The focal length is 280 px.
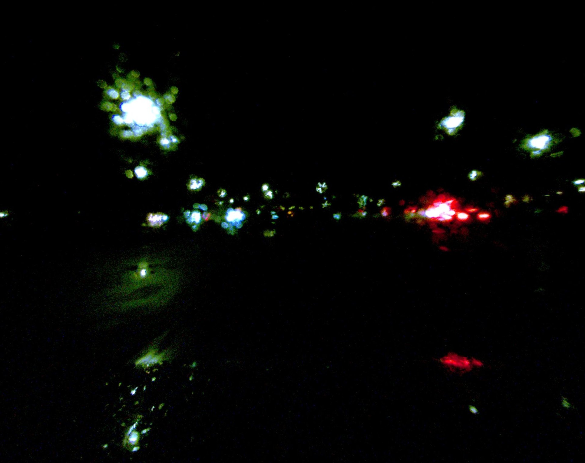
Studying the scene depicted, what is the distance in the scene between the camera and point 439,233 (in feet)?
30.9

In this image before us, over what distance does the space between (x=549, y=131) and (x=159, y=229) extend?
95.8ft

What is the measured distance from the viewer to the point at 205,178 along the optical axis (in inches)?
777

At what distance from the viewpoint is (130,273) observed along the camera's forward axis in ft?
26.7

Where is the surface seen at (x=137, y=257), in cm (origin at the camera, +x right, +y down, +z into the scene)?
(-583, 95, 1077)

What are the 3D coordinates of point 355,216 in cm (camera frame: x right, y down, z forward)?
(835, -199, 3563)

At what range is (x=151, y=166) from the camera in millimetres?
23989

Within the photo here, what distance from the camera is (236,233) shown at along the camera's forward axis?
68.1 ft

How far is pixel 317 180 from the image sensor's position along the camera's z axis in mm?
61118

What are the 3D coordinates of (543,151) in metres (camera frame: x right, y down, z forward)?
(13.03, -4.16, 13.50)

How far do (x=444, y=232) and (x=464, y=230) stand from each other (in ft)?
2.17

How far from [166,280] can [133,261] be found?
373 cm

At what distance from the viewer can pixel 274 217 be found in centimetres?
3757

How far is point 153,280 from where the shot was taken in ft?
23.2

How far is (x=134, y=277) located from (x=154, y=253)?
4.60 metres

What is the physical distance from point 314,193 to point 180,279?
56719mm

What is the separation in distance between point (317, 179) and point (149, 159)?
38.5 meters

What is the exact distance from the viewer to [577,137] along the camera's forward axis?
41.5 ft
